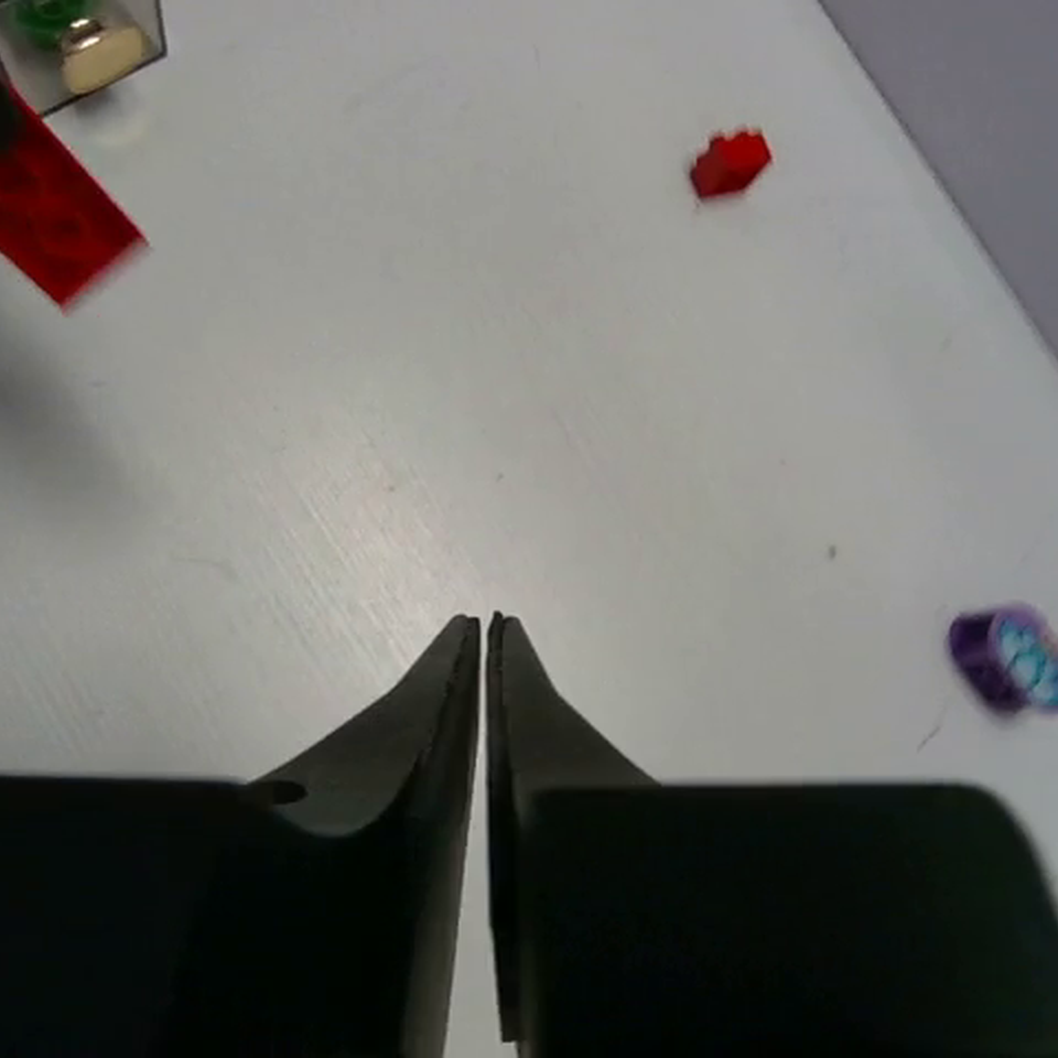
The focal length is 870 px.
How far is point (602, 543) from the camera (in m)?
0.435
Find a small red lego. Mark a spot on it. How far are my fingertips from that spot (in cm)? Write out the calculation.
Where the fingertips would meet: pixel (484, 638), depth ≈ 14.9 cm
Small red lego: pixel (728, 166), depth ≈ 46.6 cm
Forward = object depth - fingertip depth = 46.6 - 14.9 = 31.7 cm
Right of the fingertips ≈ 11.9 cm
Down from the fingertips ≈ -22.1 cm
Distance = √(forward² + right² + down²) = √(31.7² + 11.9² + (-22.1)²) = 40.4 cm
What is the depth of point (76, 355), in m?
0.386
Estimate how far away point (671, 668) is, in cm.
43.0
